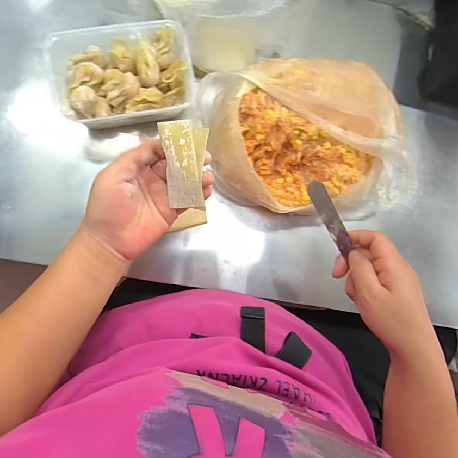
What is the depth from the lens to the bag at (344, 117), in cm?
41.7
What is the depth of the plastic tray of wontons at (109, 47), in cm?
40.5
